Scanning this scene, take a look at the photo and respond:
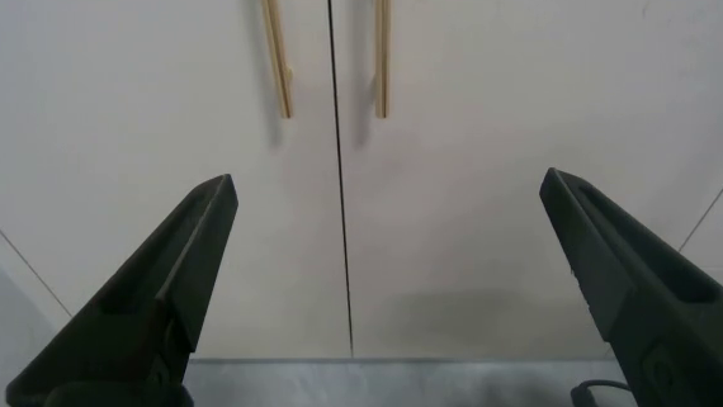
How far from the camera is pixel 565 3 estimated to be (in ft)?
1.033

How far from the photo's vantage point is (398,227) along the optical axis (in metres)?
0.479

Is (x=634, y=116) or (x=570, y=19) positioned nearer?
(x=570, y=19)

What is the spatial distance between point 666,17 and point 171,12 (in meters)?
0.386

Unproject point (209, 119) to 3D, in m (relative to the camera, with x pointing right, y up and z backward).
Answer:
(-0.139, 0.077, -0.377)

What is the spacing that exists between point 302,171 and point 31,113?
24.8 cm

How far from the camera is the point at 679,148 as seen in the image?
16.10 inches

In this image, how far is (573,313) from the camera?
60.5cm

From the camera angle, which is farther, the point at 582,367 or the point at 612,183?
the point at 582,367

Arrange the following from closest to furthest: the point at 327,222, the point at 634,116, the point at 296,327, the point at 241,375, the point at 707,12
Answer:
the point at 707,12 < the point at 634,116 < the point at 327,222 < the point at 296,327 < the point at 241,375

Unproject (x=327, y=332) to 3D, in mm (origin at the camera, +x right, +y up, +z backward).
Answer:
(-52, -198, -629)

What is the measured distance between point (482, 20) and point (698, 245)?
0.424m

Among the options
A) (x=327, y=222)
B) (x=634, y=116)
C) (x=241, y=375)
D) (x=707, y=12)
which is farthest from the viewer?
(x=241, y=375)

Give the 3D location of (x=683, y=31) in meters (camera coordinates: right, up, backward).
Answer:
(0.260, 0.140, -0.331)

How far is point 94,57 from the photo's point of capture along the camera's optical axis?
1.094 ft

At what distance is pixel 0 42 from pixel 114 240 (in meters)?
0.230

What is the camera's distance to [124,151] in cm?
39.5

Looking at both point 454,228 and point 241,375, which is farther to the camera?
point 241,375

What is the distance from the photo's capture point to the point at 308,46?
33.4 centimetres

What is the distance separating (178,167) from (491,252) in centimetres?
37.1

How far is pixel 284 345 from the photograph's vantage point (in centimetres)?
64.9

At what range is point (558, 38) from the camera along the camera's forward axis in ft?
1.094

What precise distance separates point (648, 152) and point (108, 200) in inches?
22.14
